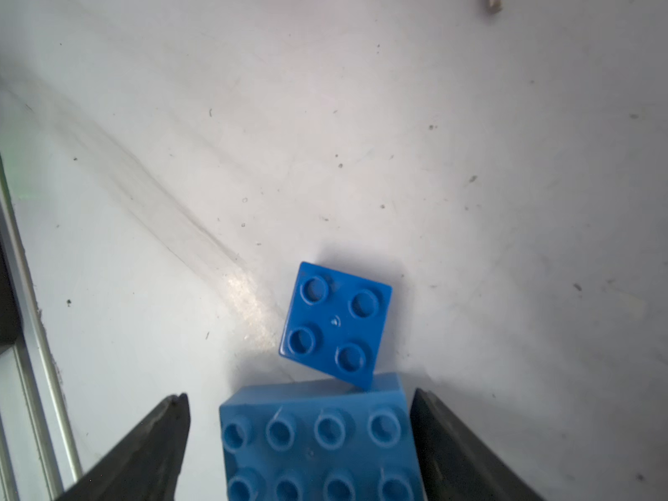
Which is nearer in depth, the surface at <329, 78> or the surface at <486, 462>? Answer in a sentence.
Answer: The surface at <486, 462> sits closer.
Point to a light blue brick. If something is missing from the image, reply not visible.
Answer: <319, 437>
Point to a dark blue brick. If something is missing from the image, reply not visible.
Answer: <335, 323>
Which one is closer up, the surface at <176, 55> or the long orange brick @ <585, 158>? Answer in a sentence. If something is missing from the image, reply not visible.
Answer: not visible
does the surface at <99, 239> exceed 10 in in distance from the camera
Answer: no
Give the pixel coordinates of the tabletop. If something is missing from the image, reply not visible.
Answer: <341, 131>
